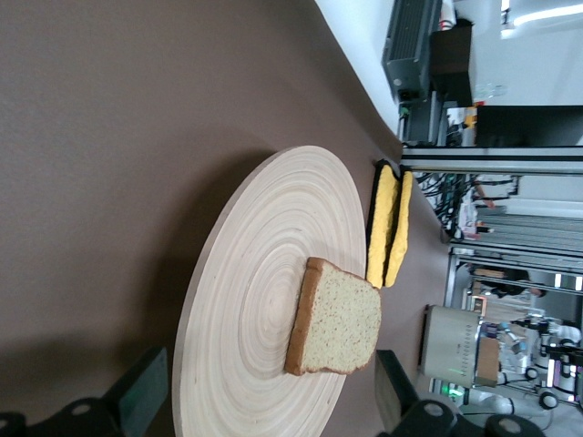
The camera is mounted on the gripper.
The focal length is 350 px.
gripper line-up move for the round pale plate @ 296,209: right by 1.2 cm / up by 5.9 cm
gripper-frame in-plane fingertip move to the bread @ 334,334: right by 5.4 cm / down by 7.8 cm
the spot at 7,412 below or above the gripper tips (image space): below
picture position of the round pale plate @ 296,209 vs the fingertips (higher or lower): higher
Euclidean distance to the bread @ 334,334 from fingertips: 23.3 cm
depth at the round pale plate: 33.2 cm
